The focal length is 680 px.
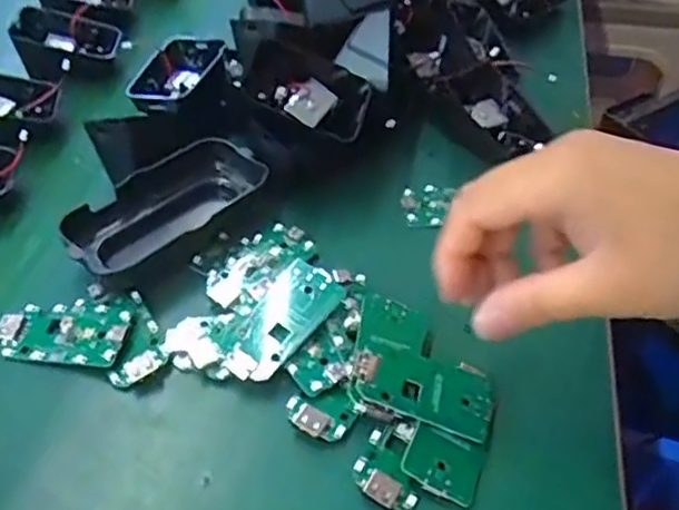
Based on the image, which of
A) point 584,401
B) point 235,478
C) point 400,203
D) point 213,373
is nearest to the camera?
point 235,478

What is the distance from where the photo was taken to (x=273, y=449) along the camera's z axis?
11.45 inches

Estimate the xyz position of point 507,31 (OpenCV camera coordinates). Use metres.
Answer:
(0.123, -0.164, 0.503)

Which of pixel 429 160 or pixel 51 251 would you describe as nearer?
pixel 51 251

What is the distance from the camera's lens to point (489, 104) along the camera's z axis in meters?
0.443

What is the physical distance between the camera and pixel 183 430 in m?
0.296

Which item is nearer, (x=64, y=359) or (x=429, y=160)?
(x=64, y=359)

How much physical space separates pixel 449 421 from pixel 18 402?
7.65 inches

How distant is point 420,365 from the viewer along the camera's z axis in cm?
30.7

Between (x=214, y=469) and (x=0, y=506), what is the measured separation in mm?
88

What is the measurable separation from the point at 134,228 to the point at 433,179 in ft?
0.585

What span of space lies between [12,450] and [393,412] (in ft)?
0.544

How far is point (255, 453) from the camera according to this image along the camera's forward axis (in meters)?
0.289

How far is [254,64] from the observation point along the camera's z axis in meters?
0.381

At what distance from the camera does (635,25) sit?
1.124 meters

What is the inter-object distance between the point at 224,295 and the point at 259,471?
94mm

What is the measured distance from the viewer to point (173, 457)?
29.0 cm

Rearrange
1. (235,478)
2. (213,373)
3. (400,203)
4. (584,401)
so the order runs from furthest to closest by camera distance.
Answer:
(400,203) → (584,401) → (213,373) → (235,478)

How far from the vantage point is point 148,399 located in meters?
0.310

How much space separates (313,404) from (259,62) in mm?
193

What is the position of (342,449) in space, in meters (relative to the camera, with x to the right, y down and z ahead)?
(0.001, 0.083, 0.294)

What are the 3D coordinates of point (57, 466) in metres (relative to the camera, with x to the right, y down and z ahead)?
(-0.120, 0.090, 0.292)

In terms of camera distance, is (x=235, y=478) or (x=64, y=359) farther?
(x=64, y=359)
